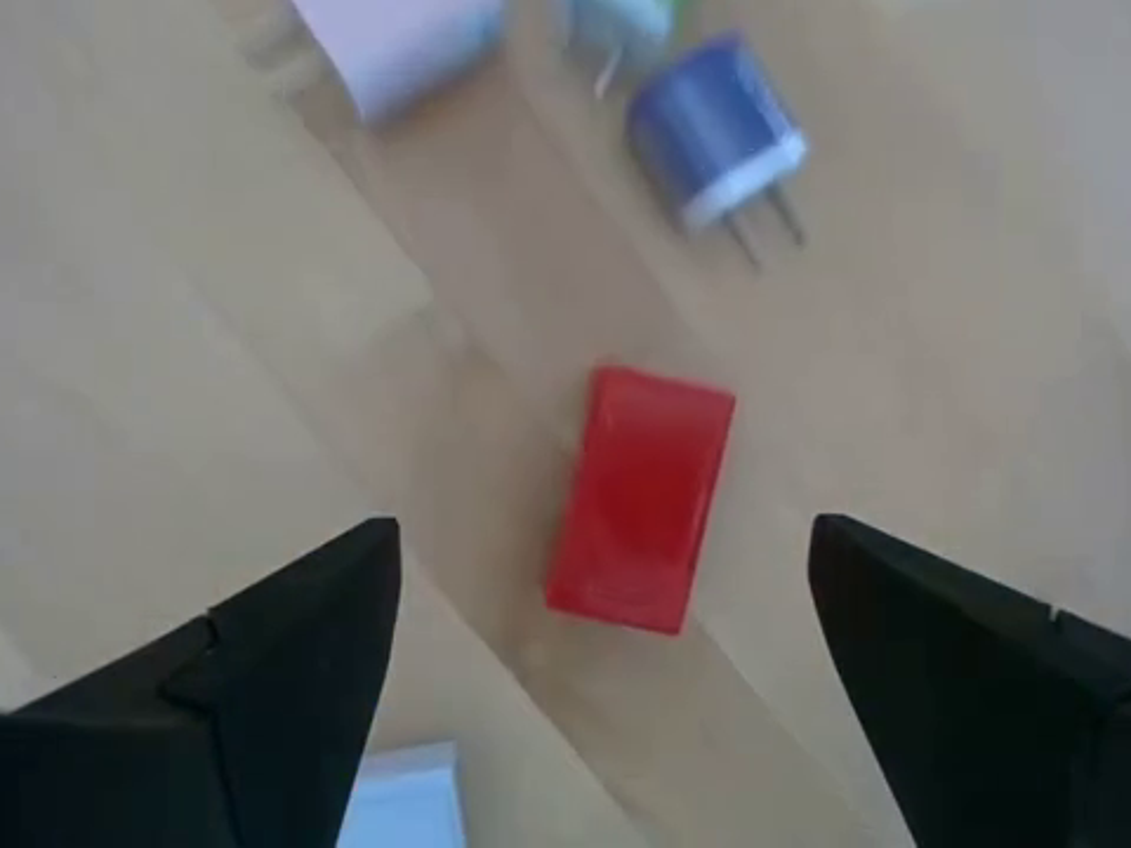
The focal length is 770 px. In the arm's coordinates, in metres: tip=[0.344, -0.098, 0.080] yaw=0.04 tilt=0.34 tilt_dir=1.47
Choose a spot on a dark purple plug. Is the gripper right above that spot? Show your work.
Dark purple plug: pixel (717, 123)
Where the gripper would land: (570, 487)
Offset right in the image ≈ 0.032 m
Offset up in the image ≈ 0.084 m
Image right, in the arm's axes = (cos(yaw), sin(yaw)) = (cos(0.04), sin(0.04)) = (0.999, 0.040)
Image up, in the arm's axes = (-sin(yaw), cos(yaw)) = (-0.040, 0.999)
Move = offset right × image right + offset up × image up = 0.032 × (0.999, 0.040) + 0.084 × (-0.040, 0.999) = (0.029, 0.085) m
New position = tip + move = (0.344, -0.098) + (0.029, 0.085) = (0.373, -0.013) m
Distance to move = √(0.029² + 0.085²) = 0.090 m
Lined up (within 0.02 m)? 0.090 ≥ 0.02, so no
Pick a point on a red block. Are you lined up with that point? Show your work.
Red block: pixel (637, 495)
Where the gripper would land: (570, 487)
Offset right in the image ≈ 0.017 m
Offset up in the image ≈ -0.002 m
Image right, in the arm's axes = (cos(yaw), sin(yaw)) = (cos(0.04), sin(0.04)) = (0.999, 0.040)
Image up, in the arm's axes = (-sin(yaw), cos(yaw)) = (-0.040, 0.999)
Move = offset right × image right + offset up × image up = 0.017 × (0.999, 0.040) + (-0.002) × (-0.040, 0.999) = (0.017, -0.001) m
New position = tip + move = (0.344, -0.098) + (0.017, -0.001) = (0.361, -0.099) m
Distance to move = √(0.017² + (-0.001)²) = 0.017 m
Lined up (within 0.02 m)? 0.017 < 0.02, so yes
